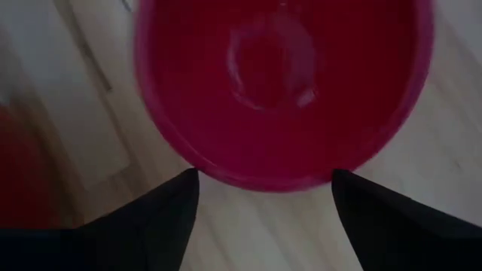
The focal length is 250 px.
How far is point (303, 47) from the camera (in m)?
0.132
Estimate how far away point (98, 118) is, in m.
0.165
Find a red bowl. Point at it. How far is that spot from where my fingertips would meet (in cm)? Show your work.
Where the fingertips would meet: pixel (266, 178), depth ≈ 10.9 cm
Red bowl: pixel (282, 80), depth ≈ 13.4 cm
Ahead = object depth − fingertip depth = 13.4 − 10.9 = 2.5 cm
Right of the fingertips ≈ 1.1 cm
Down from the fingertips ≈ -5.0 cm
Distance = √(ahead² + right² + down²) = √(2.5² + 1.1² + (-5.0)²) = 5.7 cm
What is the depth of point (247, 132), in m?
0.123
